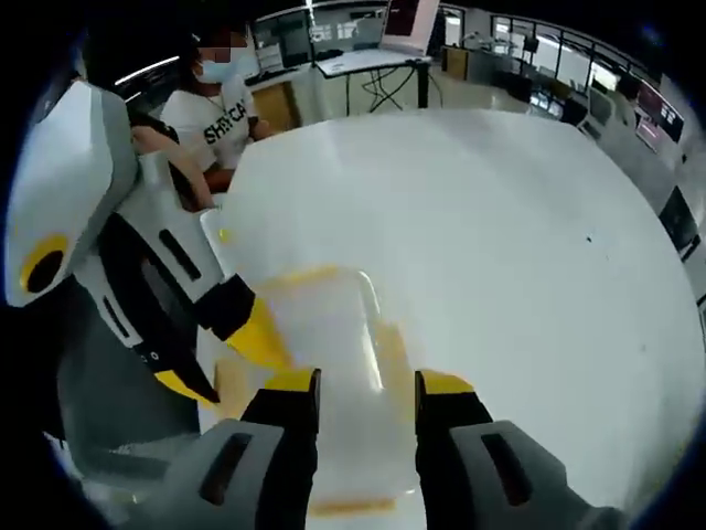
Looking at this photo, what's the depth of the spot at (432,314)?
~22.4cm
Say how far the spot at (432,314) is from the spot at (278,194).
~29.6cm
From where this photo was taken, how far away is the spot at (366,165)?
~37.0cm
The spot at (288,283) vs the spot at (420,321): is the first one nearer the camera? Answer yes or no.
no
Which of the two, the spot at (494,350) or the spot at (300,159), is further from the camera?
the spot at (300,159)
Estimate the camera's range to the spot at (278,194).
~35.4cm
